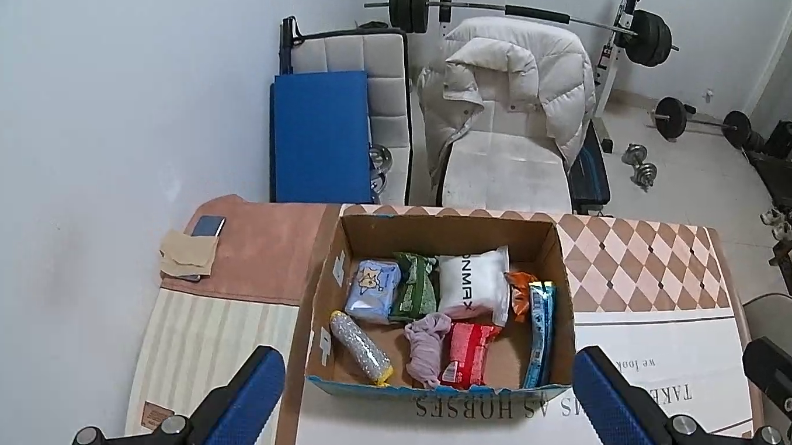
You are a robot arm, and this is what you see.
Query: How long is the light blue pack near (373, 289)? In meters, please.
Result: 0.10 meters
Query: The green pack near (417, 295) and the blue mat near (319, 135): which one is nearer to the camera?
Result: The green pack
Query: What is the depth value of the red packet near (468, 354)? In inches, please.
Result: 19 inches
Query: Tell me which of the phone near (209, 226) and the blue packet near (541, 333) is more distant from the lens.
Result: The phone
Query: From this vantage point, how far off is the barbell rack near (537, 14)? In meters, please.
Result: 1.47 meters
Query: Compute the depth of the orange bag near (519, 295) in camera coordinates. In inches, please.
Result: 20 inches
